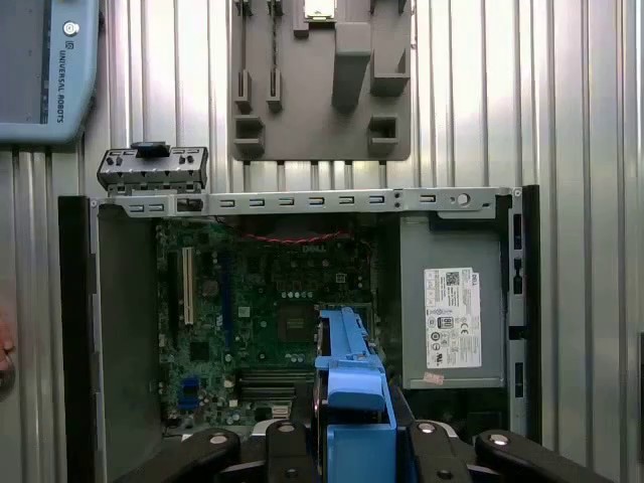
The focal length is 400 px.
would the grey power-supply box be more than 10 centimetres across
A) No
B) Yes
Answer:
A)
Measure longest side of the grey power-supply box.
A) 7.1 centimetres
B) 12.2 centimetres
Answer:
B)
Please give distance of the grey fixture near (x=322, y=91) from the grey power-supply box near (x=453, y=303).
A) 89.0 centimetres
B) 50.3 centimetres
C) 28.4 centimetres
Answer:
C)
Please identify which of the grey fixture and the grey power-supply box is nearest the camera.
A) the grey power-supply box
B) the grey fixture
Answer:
A)
